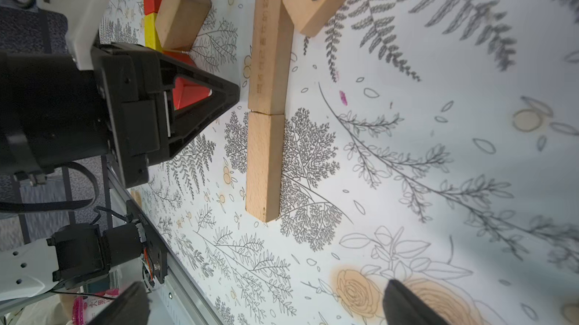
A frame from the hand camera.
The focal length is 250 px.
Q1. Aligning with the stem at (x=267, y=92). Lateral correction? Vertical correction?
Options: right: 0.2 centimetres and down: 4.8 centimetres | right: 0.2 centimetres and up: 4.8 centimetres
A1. right: 0.2 centimetres and up: 4.8 centimetres

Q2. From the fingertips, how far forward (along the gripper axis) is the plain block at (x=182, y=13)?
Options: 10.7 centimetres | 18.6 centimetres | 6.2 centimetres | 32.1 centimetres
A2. 18.6 centimetres

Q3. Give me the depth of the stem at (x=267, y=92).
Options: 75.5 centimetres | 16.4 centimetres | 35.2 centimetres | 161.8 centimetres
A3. 16.4 centimetres

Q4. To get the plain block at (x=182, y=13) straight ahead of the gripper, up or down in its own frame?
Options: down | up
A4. up

